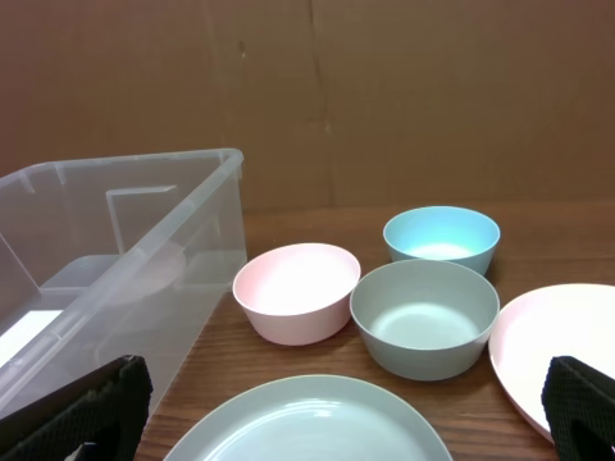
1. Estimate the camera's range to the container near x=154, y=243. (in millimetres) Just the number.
302
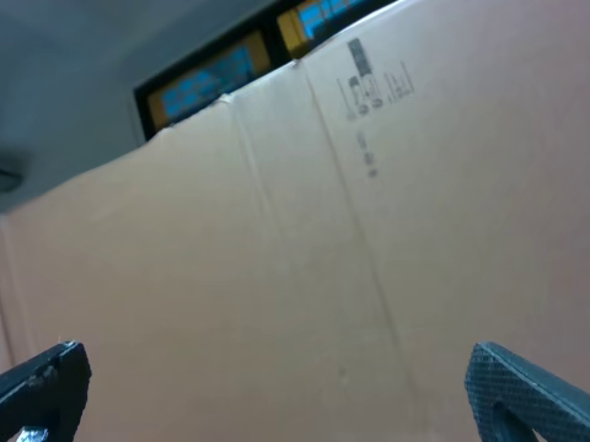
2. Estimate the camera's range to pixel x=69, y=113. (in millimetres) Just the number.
2704
